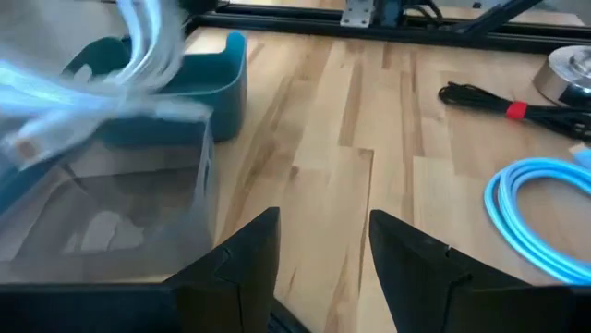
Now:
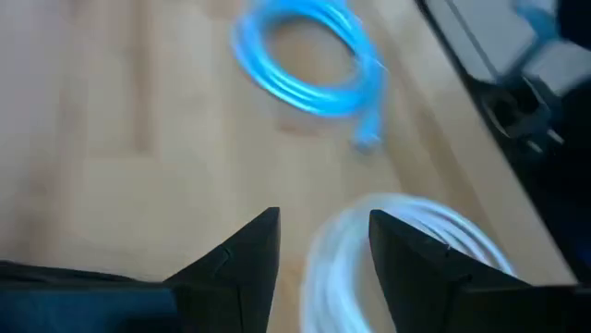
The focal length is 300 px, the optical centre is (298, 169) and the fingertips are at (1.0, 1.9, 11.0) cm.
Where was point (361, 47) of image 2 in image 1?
out of view
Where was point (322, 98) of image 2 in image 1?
[589, 276]
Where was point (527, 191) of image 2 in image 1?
out of view
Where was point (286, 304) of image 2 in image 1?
out of view
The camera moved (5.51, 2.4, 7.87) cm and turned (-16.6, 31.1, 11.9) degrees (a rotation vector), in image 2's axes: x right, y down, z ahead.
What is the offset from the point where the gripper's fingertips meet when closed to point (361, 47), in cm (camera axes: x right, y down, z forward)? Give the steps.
In image 1: out of view, so can't triangulate
Depth by eye ≈ 28.5 cm
Right of the camera = (x - centre x) × depth / focal length = (361 - 298) × 28.5 / 300 = 6.0 cm
Down from the camera = (y - centre y) × depth / focal length = (47 - 169) × 28.5 / 300 = -11.6 cm
Offset = (right, down, depth) - fingertips = (6.0, -11.6, 28.5) - (1.0, 1.9, 11.0) = (5.0, -13.5, 17.5) cm
If I closed now, would that point be between the fingertips? no
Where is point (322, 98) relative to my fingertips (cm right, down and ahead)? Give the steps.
In image 1: (589, 276)
Lens distortion: small
With the camera's turn undone = (589, 276) rotated by (16.6, -31.1, -11.9) degrees = (367, 139)
Parallax in x = 367 - 322 = 45 px
Pixels from centre = 367 - 298 = 69 px
Depth = (focal length × move right - pixels from centre × move ahead) / parallax = (300 × 5.51 - 69 × 7.87) / 45 = (1653 - 543.03) / 45 = 1109.97 / 45 = 24.7 cm
Right of the camera = (x - centre x) × depth / focal length = (322 - 298) × 24.7 / 300 = 2.0 cm
Down from the camera = (y - centre y) × depth / focal length = (98 - 169) × 24.7 / 300 = -5.8 cm
Offset = (right, down, depth) - fingertips = (2.0, -5.8, 24.7) - (1.0, 1.9, 11.0) = (1.0, -7.7, 13.7) cm
If I closed now, would that point be between the fingertips? no
